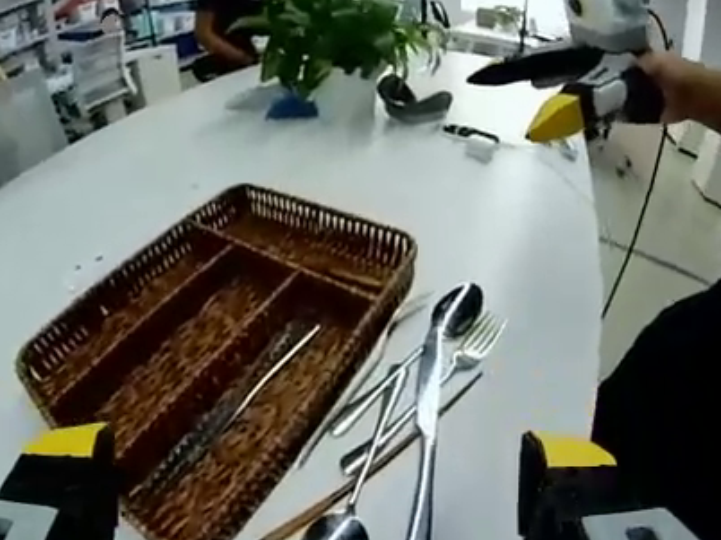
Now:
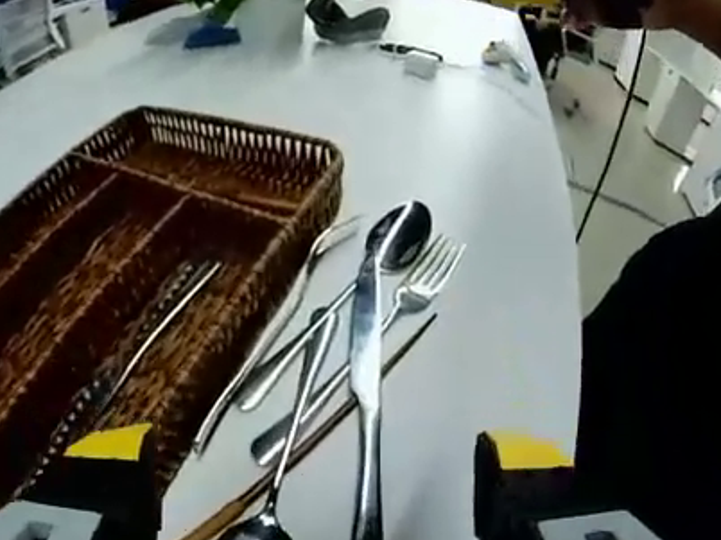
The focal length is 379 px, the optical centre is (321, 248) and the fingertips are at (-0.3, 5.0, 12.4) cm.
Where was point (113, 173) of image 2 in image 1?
[228, 244]
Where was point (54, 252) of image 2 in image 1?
[178, 304]
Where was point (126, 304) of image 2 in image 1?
[246, 352]
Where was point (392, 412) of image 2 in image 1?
[445, 442]
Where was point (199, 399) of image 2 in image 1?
[309, 425]
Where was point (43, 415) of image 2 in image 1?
[176, 431]
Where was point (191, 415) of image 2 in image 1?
[301, 436]
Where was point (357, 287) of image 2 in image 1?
[424, 351]
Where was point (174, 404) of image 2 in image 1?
[296, 427]
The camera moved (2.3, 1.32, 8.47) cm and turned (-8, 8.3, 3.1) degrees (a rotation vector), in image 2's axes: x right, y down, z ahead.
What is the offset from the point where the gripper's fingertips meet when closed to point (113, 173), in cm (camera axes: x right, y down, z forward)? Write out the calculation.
In image 1: (228, 244)
Lens distortion: too large to triangulate
Depth ≈ 28.8 cm
Right of the camera ≈ -18.0 cm
Down from the camera ≈ -6.5 cm
From the fingertips = (right, down, depth) - fingertips = (-18.0, -6.5, 28.8) - (-0.3, 5.0, 12.4) = (-17.7, -11.5, 16.4) cm
Between the fingers? no
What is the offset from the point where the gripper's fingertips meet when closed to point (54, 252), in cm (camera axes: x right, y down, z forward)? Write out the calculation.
In image 1: (178, 304)
Lens distortion: too large to triangulate
Depth ≈ 24.1 cm
Right of the camera ≈ -20.8 cm
Down from the camera ≈ 0.3 cm
From the fingertips = (right, down, depth) - fingertips = (-20.8, 0.3, 24.1) - (-0.3, 5.0, 12.4) = (-20.5, -4.7, 11.7) cm
Between the fingers? no
